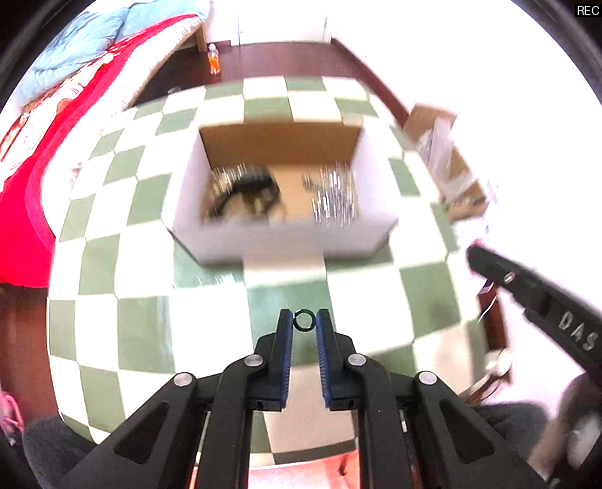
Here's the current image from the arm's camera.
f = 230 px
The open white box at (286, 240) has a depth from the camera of 18.2 centimeters.
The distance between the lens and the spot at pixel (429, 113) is 62.5 centimeters.
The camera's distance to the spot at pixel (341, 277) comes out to 21.8 centimeters.
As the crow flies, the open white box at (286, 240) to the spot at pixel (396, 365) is 15.5 centimeters.
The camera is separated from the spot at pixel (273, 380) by 6.7 centimeters.
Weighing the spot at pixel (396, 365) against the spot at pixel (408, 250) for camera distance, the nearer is the spot at pixel (396, 365).
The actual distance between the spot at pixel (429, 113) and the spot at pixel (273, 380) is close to 91.5 centimeters.
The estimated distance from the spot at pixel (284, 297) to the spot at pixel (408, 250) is 14.3 centimeters.
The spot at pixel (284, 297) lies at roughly 20.5 centimeters from the camera.
